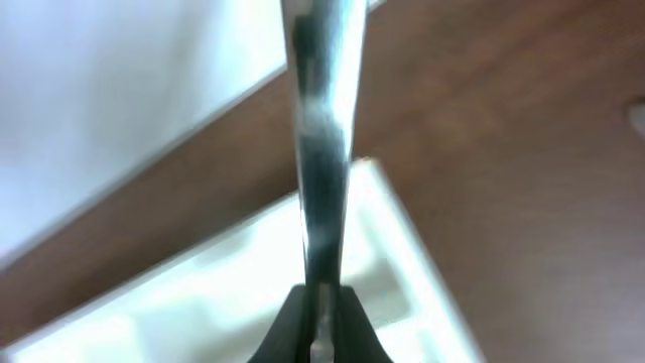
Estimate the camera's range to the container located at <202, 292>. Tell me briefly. The container located at <202, 292> is at a depth of 13.0 inches.
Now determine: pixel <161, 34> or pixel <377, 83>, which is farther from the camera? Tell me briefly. Of pixel <161, 34> and pixel <377, 83>, the more remote from the camera is pixel <377, 83>.
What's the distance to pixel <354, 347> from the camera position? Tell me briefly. From the viewpoint of this photo, pixel <354, 347> is 2.4 inches away.
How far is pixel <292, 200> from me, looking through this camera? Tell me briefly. The camera is separated from pixel <292, 200> by 10.4 inches.
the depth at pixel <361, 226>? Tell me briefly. Pixel <361, 226> appears at a camera distance of 11.1 inches.
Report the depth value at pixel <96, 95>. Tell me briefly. Along the camera's viewing axis, pixel <96, 95> is 10.0 inches out.
